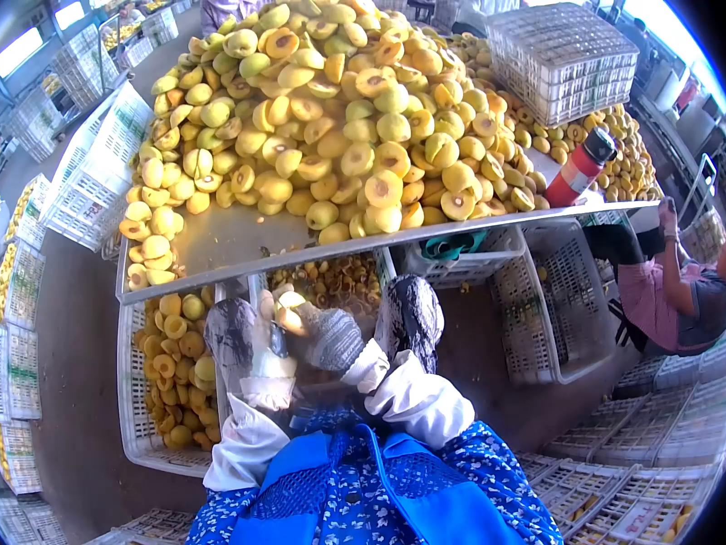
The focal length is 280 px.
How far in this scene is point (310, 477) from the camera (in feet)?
0.699

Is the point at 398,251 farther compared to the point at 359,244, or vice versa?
the point at 398,251

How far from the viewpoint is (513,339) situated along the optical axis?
0.832 metres

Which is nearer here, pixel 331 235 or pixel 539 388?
pixel 331 235

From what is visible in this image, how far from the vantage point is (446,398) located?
1.102ft

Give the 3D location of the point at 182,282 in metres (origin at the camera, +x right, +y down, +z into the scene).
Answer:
(-0.322, 0.017, 0.425)

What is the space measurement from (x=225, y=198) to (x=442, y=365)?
0.787 meters

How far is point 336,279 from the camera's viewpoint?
757 millimetres

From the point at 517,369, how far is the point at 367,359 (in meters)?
0.725

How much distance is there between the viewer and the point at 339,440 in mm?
284

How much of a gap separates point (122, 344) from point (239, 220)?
49.5 cm

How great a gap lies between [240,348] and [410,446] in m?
0.328

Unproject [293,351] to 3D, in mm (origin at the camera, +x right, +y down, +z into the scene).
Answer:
(-93, 107, 361)

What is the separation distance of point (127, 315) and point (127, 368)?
0.505 feet

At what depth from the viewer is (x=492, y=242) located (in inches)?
34.13

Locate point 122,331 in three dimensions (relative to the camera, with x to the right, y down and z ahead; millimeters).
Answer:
(-661, 159, 542)

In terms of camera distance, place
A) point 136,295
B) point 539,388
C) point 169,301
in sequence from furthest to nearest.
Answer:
point 539,388, point 169,301, point 136,295

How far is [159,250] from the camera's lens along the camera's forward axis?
460 mm

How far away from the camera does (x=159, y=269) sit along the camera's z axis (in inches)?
17.74

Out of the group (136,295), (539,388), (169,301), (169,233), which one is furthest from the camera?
(539,388)

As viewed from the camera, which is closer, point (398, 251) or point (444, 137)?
point (444, 137)

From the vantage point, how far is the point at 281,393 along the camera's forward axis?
327mm

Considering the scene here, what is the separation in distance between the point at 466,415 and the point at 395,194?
14.30 inches
